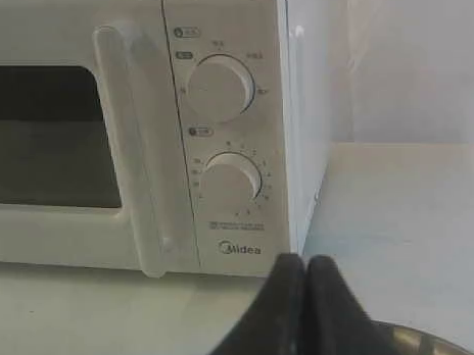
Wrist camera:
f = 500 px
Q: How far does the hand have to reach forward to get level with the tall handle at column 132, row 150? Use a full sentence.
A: Along the gripper's pointing direction, the tall handle at column 132, row 150 lies ahead of the fingertips by 0.250 m.
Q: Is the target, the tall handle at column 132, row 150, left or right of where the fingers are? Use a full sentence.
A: The lateral correction needed for the tall handle at column 132, row 150 is to the left.
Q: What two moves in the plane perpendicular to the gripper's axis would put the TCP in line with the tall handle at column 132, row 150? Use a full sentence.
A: In the gripper frame, pointing the fingers straight at the tall handle at column 132, row 150 calls for a shift of 0.123 m to the left and 0.052 m down.
